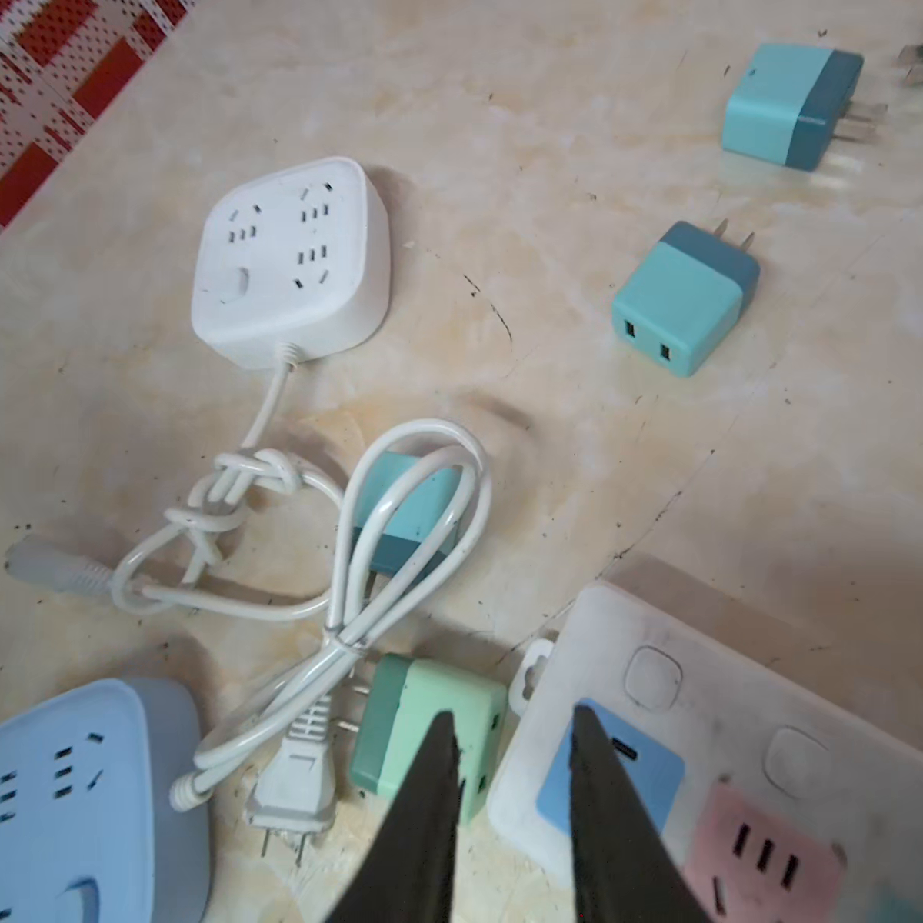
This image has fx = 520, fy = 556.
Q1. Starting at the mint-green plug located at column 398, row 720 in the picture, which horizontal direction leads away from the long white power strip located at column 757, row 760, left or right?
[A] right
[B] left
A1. B

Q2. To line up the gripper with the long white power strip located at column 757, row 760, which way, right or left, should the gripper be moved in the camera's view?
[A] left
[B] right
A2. B

